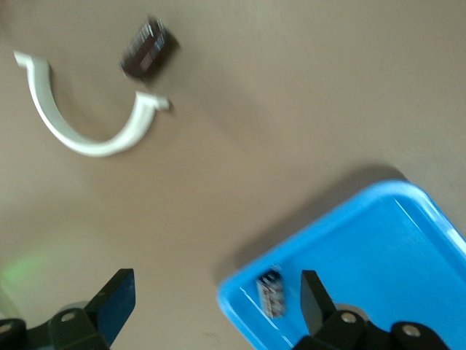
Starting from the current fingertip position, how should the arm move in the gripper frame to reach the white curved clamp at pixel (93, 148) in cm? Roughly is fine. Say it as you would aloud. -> Left: sixteen centimetres, up: eight centimetres and forward: nineteen centimetres.
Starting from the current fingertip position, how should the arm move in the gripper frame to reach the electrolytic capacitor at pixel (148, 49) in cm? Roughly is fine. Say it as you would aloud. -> Left: eight centimetres, up: eighteen centimetres and forward: fifteen centimetres.
